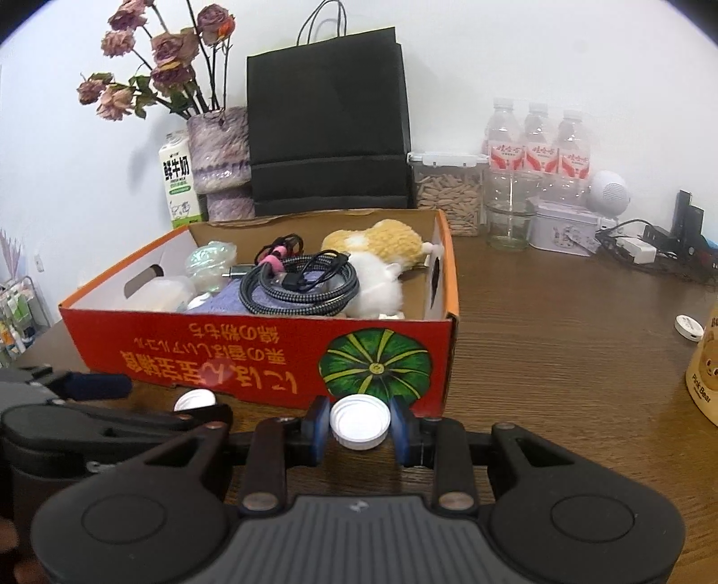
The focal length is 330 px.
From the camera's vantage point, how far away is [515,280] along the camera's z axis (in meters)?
0.346

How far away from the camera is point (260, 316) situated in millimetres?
166

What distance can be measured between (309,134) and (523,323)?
0.405 metres

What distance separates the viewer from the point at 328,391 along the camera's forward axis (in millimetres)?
187

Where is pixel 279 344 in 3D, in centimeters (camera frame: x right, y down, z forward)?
(-4.3, 1.1, 17.3)

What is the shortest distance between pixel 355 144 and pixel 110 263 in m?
0.906

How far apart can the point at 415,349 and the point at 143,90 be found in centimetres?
67.8

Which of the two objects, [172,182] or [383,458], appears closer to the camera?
[383,458]

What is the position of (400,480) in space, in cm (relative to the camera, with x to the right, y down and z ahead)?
(2.1, 8.0, 15.7)

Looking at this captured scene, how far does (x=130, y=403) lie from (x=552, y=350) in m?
0.336

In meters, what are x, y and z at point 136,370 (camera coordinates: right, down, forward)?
(-0.179, 0.037, 0.222)

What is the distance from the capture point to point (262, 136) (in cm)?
46.3

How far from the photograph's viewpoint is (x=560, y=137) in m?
0.417

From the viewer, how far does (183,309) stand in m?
0.293

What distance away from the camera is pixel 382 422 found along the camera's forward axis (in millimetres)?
119

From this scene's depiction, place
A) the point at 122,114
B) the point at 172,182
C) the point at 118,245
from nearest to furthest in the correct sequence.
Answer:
the point at 122,114, the point at 172,182, the point at 118,245

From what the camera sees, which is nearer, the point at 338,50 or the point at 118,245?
the point at 338,50

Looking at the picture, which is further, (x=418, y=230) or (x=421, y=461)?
(x=418, y=230)

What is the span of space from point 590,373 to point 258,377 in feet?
0.774

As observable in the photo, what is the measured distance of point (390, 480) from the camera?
0.518ft

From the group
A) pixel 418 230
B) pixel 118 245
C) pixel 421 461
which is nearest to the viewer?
pixel 421 461

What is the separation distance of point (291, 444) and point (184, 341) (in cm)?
13.4

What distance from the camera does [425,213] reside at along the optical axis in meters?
0.340
